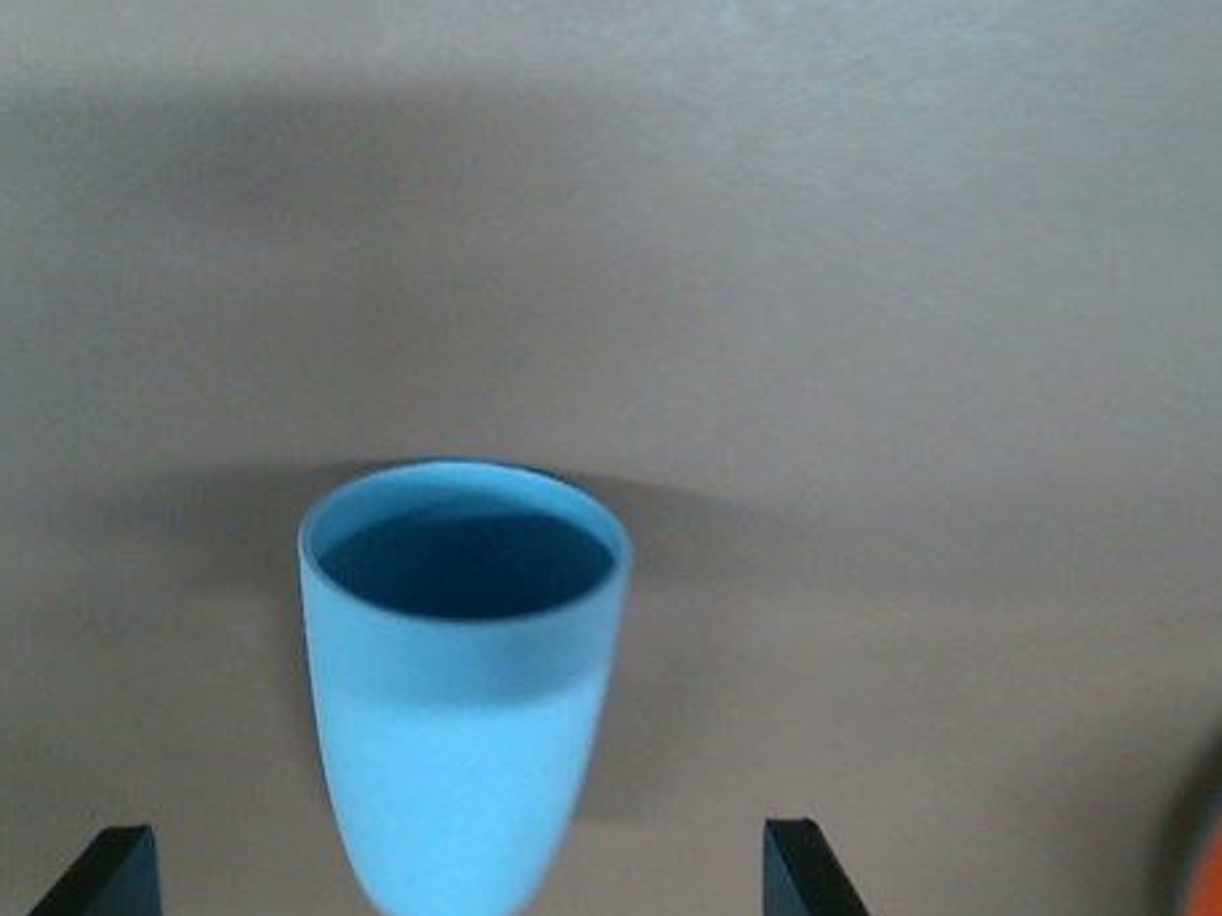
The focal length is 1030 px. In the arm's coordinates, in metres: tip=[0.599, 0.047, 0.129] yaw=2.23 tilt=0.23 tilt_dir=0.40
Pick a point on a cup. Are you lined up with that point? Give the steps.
Cup: at (461, 581)
Where the gripper would land: (495, 644)
Error right in the image ~ -0.014 m
Error up in the image ~ -0.011 m (measured in the arm's xy plane; from this camera angle, the point appears above the landing spot)
Image right, in the arm's axes = (cos(yaw), sin(yaw)) = (cos(2.23), sin(2.23)) = (-0.612, 0.790)
Image up, in the arm's axes = (-sin(yaw), cos(yaw)) = (-0.790, -0.612)
Move = error right * image right + error up * image up = -0.014 * (-0.612, 0.790) + (-0.011) * (-0.790, -0.612) = (0.017, -0.004) m
Target = tip + move = (0.599, 0.047) + (0.017, -0.004) = (0.616, 0.043) m
Length of the move = sqrt(0.017**2 + (-0.004)**2) = 0.017 m
Lined up (within 0.02 m)? 0.017 < 0.02, so yes
